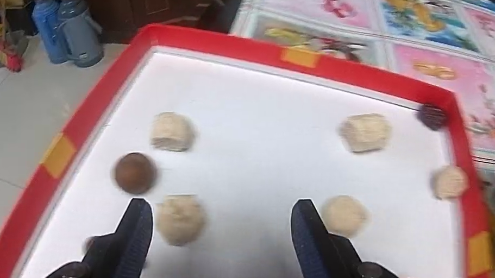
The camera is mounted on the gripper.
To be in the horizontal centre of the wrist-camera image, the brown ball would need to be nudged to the right.
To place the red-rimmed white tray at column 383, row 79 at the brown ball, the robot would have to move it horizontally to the left in the image.
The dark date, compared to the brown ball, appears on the right side in the image.
